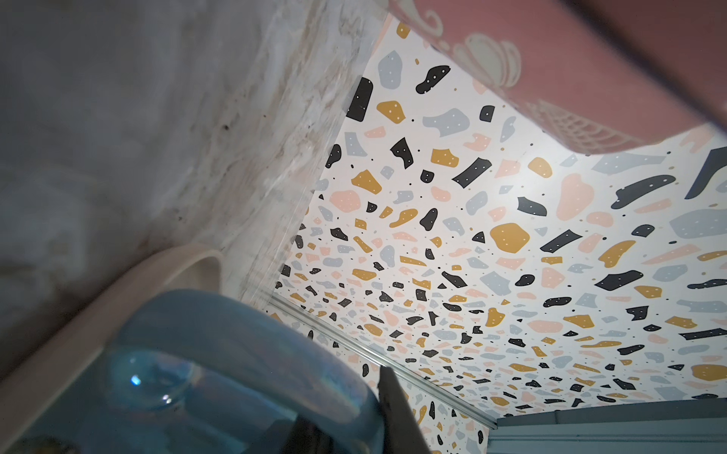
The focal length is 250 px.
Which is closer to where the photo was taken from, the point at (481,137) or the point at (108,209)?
The point at (108,209)
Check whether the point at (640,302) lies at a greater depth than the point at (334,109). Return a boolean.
True
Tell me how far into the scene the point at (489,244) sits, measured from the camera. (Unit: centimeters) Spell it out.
Forty-six centimetres
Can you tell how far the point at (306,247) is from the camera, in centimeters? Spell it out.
Sixty-three centimetres
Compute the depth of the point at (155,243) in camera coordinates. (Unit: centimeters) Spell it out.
Ten centimetres
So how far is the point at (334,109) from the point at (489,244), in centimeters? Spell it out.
Thirty-five centimetres
